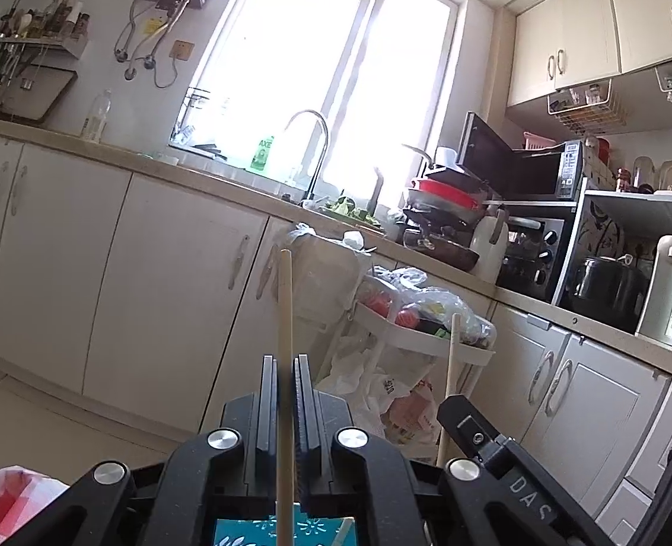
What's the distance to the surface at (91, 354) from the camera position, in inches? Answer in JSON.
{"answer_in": 32.5}
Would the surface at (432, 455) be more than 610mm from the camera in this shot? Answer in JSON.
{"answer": true}
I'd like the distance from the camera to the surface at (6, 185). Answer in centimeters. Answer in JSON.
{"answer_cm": 67.6}
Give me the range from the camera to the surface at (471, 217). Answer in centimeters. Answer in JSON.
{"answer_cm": 126.4}
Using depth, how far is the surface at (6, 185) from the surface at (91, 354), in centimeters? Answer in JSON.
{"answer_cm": 55.1}
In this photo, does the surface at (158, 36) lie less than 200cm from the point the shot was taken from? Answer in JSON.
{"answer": true}
